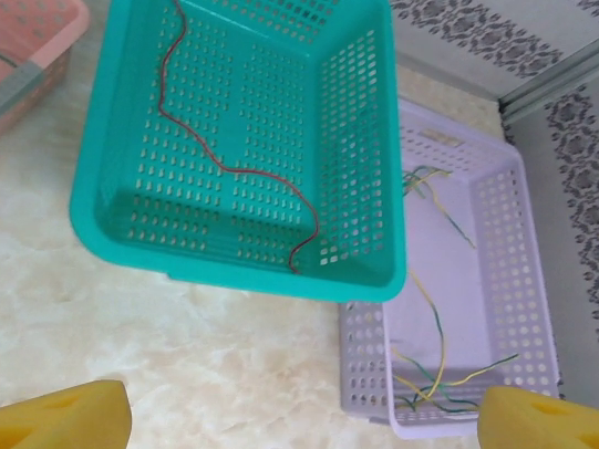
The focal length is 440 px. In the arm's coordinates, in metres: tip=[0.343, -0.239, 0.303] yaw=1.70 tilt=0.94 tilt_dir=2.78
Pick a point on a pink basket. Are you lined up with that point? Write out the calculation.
Pink basket: at (27, 19)
Going straight down, the gripper lands at: (95, 398)
Error right in the picture: about -0.098 m
Error up in the picture: about 0.283 m
Picture right, in the arm's axes = (cos(yaw), sin(yaw)) = (cos(1.70), sin(1.70)) = (-0.129, 0.992)
Picture up, in the arm's axes = (-sin(yaw), cos(yaw)) = (-0.992, -0.129)
Move = error right * picture right + error up * picture up = -0.098 * (-0.129, 0.992) + 0.283 * (-0.992, -0.129) = (-0.268, -0.134) m
Target = tip + move = (0.343, -0.239) + (-0.268, -0.134) = (0.075, -0.373) m
Length of the move = sqrt((-0.268)^2 + (-0.134)^2) = 0.300 m
Lined up (within 0.02 m)? 0.300 >= 0.02, so no
